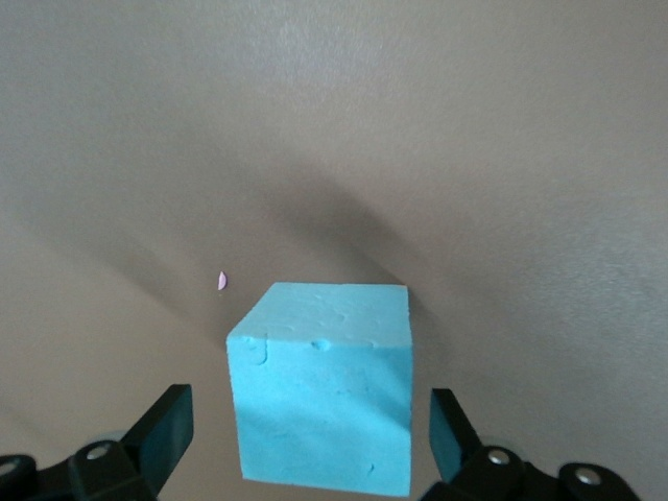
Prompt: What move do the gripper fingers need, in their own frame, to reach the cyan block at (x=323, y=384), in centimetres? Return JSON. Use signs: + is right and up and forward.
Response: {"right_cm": 0.6, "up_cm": 2.4, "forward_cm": -3.3}

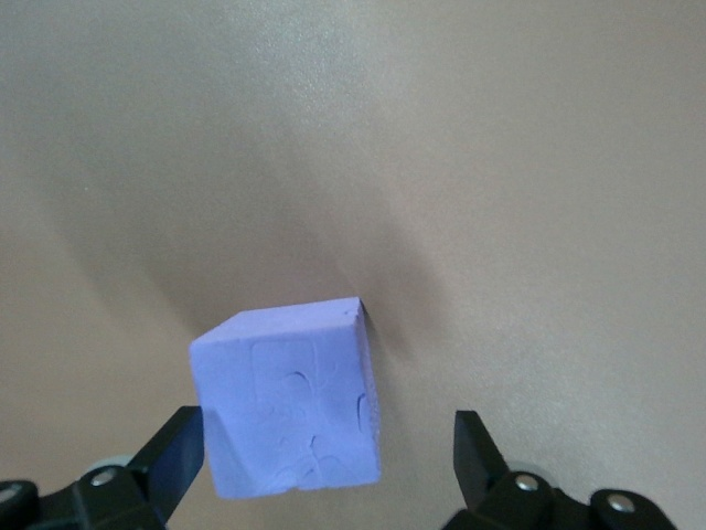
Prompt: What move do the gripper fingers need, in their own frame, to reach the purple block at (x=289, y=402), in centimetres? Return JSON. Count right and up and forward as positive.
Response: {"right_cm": -1.1, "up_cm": 2.3, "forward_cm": -2.7}

